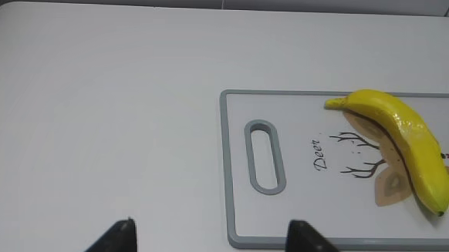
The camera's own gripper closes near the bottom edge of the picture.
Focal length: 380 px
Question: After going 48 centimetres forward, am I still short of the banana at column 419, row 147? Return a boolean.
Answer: False

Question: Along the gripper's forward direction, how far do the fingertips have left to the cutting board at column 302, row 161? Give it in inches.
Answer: Around 12.1 inches to go.

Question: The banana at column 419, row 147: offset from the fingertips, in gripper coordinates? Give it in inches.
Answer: You'd move 9.1 inches right, 2.9 inches down and 11.5 inches forward.

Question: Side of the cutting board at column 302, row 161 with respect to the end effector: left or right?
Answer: For the cutting board at column 302, row 161, it's right.

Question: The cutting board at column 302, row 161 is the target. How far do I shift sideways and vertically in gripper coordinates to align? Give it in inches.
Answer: It's 4.4 inches right and 3.8 inches down.

